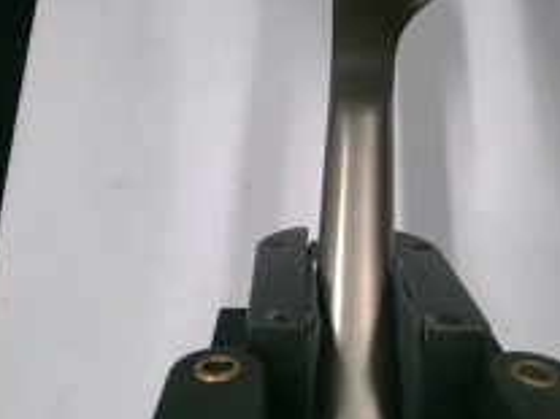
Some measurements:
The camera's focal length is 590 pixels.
Q1. camera to the handle seen at (358, 244) distance pls
Use cm.
A1. around 9.7 centimeters

Q2. How far would I have to move to get from pixel (353, 277) to the handle seen at (358, 244) in a straight line in cm?
A2. around 0.6 centimeters

Q3. What's the range from the camera to pixel (353, 277) in cm?
A3. around 9.3 centimeters

Q4. Tell me the distance from the camera to pixel (363, 363). Use cm.
A4. around 8.5 centimeters

Q5. Looking at this photo, what's the depth of pixel (217, 31) in cm?
A5. around 17.6 centimeters

